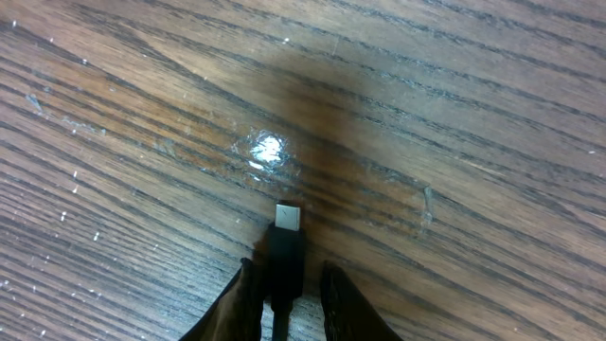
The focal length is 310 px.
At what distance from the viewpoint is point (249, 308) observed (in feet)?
0.224

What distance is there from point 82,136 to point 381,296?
0.108m

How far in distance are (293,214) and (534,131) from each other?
75 mm

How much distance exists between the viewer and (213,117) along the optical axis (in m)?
0.094

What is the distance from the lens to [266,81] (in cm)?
9.1

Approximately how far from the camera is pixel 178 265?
3.99 inches

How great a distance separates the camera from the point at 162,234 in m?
0.100

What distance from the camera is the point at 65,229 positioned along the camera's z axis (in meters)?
0.102

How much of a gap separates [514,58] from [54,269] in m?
0.160

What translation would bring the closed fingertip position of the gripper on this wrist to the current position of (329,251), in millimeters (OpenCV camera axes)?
(9, -9, 3)

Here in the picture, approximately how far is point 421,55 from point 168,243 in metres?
0.098

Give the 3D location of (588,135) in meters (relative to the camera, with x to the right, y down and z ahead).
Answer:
(0.083, -0.010, 0.088)

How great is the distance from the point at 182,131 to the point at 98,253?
5.2 cm

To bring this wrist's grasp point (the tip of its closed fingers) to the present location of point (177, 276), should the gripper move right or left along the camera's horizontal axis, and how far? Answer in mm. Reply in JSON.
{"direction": "left", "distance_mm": 41}

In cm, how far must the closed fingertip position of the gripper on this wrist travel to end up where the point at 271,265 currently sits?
1.0

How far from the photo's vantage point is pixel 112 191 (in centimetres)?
9.9

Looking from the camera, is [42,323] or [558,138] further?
[42,323]

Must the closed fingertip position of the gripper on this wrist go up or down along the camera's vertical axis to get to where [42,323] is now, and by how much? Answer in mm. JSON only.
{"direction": "down", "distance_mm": 20}

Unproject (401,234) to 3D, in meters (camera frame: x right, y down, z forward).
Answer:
(0.031, 0.020, 0.095)

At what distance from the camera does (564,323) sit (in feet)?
0.314

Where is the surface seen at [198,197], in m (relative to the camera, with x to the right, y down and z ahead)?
(-0.032, 0.009, 0.098)

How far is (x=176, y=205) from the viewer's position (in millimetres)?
98

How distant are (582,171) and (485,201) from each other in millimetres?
28
